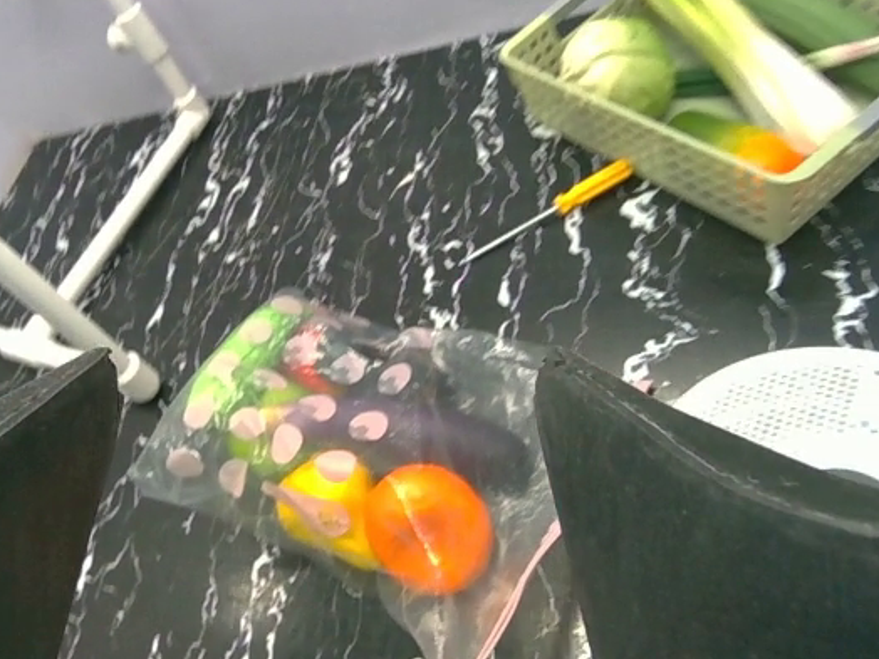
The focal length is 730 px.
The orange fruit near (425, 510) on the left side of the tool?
nope
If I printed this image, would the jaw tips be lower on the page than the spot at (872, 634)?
nope
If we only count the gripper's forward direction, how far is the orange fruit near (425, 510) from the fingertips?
about 0.091 meters
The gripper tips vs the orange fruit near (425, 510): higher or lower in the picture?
higher
